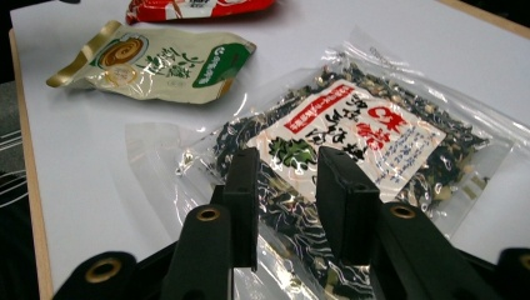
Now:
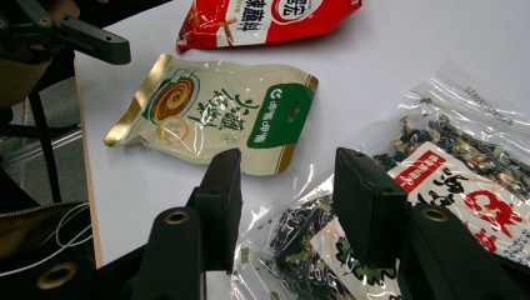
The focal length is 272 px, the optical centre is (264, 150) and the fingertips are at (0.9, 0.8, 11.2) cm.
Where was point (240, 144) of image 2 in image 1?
[186, 86]
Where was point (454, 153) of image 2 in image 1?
[361, 86]
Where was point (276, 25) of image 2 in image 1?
[220, 6]
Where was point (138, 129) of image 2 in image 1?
[84, 73]
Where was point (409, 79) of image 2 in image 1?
[328, 44]
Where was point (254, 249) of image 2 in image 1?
[196, 154]
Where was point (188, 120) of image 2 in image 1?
[136, 67]
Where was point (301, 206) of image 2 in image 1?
[239, 121]
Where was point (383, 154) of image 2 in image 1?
[307, 86]
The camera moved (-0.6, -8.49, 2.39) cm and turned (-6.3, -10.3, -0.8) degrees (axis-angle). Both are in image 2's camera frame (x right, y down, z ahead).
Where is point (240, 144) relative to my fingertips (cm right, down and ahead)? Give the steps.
Same point in image 1: (186, 86)
Lens distortion: small
Without the rotation = (186, 86) rotated by (6.3, 10.3, 0.8) degrees = (236, 55)
Disparity in y = 55 - 144 = -89 px
Pixels from centre = 55 - 150 = -95 px
Depth = (focal length * move down - pixels from centre * move ahead) / disparity = (272 * (-8.49) - (-95) * 2.39) / (-89) = (-2309.28 - (-227.05)) / (-89) = -2082.23 / (-89) = 23.4 cm
Right of the camera = (x - centre x) * depth / focal length = (240 - 264) * 23.4 / 272 = -2.1 cm
Down from the camera = (y - centre y) * depth / focal length = (144 - 150) * 23.4 / 272 = -0.5 cm
Offset = (right, down, depth) - fingertips = (-2.1, -0.5, 23.4) - (0.9, 0.8, 11.2) = (-3.0, -1.3, 12.2) cm
Between the fingers? no
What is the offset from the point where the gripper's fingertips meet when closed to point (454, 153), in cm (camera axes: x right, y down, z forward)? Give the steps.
Same point in image 1: (361, 86)
Lens distortion: small
Without the rotation = (361, 86) rotated by (6.3, 10.3, 0.8) degrees = (427, 48)
Disparity in y = 48 - 153 = -105 px
Pixels from centre = 48 - 150 = -102 px
Depth = (focal length * move down - pixels from centre * move ahead) / disparity = (272 * (-8.49) - (-102) * 2.39) / (-105) = (-2309.28 - (-243.78)) / (-105) = -2065.5 / (-105) = 19.7 cm
Right of the camera = (x - centre x) * depth / focal length = (454 - 264) * 19.7 / 272 = 13.8 cm
Down from the camera = (y - centre y) * depth / focal length = (153 - 150) * 19.7 / 272 = 0.2 cm
Offset = (right, down, depth) - fingertips = (13.8, 0.2, 19.7) - (0.9, 0.8, 11.2) = (12.9, -0.6, 8.5) cm
Between the fingers? no
